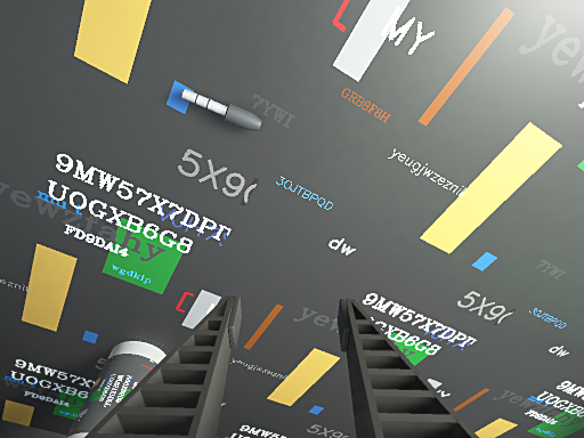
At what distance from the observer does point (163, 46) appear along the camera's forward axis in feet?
0.671

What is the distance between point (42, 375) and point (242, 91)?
1.324ft

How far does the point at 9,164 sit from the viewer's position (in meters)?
0.247

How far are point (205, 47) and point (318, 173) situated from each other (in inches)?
4.35

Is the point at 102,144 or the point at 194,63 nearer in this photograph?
the point at 194,63

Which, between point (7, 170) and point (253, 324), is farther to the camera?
point (253, 324)

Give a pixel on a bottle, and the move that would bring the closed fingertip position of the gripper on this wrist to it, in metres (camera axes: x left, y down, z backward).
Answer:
[115, 382], offset (0.163, 0.115, -0.172)

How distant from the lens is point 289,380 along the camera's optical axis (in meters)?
0.388

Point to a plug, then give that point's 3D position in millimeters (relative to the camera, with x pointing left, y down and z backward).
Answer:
(222, 110), at (44, -70, -216)

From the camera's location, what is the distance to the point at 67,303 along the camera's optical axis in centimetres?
32.4

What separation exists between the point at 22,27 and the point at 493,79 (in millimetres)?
289

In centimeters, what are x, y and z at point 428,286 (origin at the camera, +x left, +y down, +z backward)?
(-12.5, 6.2, -30.8)

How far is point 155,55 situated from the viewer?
0.680ft

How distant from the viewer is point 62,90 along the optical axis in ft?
0.718

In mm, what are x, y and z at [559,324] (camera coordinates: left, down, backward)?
(-265, 105, -334)

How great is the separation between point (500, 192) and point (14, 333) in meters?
0.476

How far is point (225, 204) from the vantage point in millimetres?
264

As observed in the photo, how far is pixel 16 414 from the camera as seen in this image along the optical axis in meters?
0.434

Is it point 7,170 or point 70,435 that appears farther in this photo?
point 70,435
